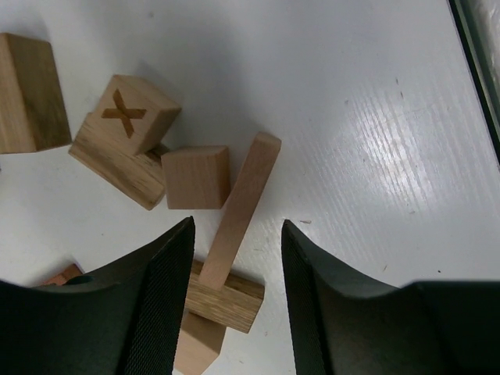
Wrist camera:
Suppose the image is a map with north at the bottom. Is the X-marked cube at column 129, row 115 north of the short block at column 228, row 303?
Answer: no
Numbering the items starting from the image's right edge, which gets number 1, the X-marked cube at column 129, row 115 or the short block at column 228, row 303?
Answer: the short block
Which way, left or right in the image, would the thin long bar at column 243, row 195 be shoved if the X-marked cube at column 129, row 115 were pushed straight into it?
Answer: right
